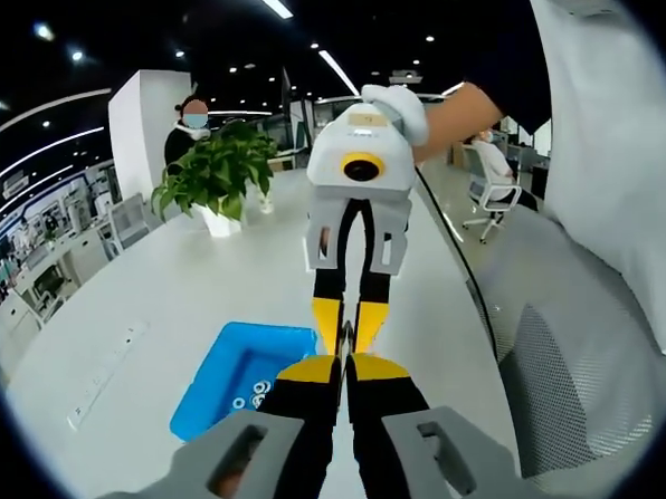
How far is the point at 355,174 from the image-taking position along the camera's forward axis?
0.15m

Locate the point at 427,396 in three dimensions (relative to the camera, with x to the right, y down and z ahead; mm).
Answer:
(100, 159, 203)

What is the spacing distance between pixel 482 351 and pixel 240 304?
38.1 cm

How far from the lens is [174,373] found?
0.25m

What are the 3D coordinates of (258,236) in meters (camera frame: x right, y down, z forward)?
(-0.210, -0.038, 0.646)

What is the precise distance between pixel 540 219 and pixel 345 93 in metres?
5.95

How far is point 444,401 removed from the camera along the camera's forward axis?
0.19 metres

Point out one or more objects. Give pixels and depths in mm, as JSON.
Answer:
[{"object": "potted plant", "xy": [215, 170], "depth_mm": 506}]

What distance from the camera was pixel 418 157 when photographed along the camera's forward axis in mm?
236

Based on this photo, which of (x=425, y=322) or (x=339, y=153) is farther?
(x=425, y=322)

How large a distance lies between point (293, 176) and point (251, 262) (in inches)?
42.88

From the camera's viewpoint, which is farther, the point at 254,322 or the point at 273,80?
the point at 273,80

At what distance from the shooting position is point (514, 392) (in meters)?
0.18

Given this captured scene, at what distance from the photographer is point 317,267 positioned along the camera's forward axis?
17.5 centimetres

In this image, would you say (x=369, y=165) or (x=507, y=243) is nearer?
(x=369, y=165)

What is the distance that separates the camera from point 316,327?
322 millimetres

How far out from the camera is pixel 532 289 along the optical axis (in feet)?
0.74

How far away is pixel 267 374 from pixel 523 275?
0.36 metres
